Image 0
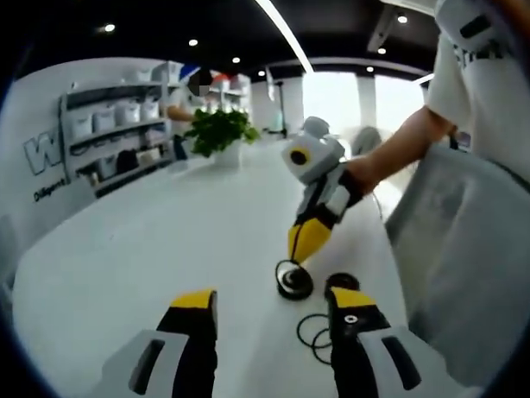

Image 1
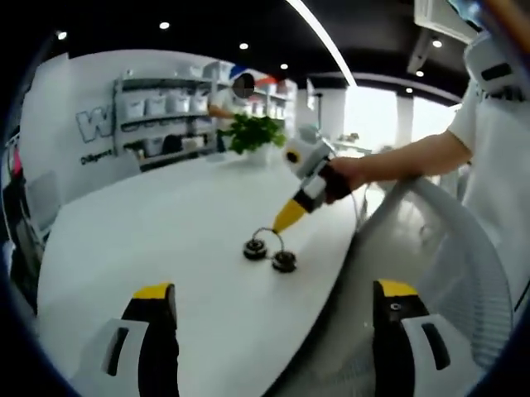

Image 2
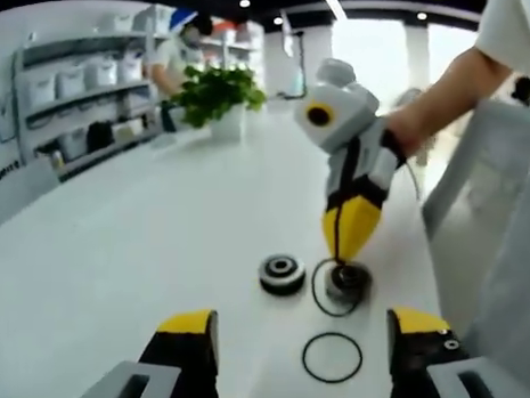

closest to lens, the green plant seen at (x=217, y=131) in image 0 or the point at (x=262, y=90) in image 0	The green plant seen at (x=217, y=131) in image 0.
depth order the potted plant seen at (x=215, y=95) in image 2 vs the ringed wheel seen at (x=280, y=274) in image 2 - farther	The potted plant.
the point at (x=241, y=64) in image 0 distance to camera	397 cm.
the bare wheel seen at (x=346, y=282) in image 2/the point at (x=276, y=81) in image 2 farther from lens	The point at (x=276, y=81) in image 2.
